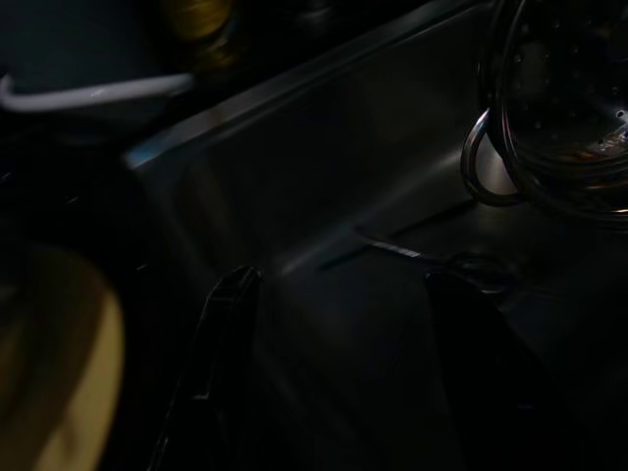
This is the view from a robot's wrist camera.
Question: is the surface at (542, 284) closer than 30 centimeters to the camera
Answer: no

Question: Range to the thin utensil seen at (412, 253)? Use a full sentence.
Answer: By my estimate, the thin utensil seen at (412, 253) is 48.4 centimeters from the camera.

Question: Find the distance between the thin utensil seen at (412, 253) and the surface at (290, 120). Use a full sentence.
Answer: A straight line from the thin utensil seen at (412, 253) to the surface at (290, 120) would be 21.4 centimeters long.

